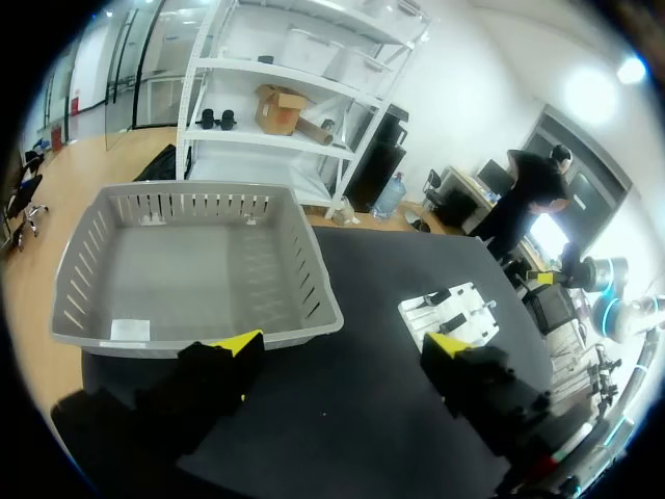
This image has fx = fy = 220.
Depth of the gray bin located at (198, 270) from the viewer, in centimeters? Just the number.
25.3
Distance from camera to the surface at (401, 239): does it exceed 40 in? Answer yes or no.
no
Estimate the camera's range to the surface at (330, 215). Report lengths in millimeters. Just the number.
1734
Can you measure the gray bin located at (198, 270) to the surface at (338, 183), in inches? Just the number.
57.1
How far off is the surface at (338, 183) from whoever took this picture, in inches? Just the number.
62.3
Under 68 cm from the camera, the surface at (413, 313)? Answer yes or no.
yes
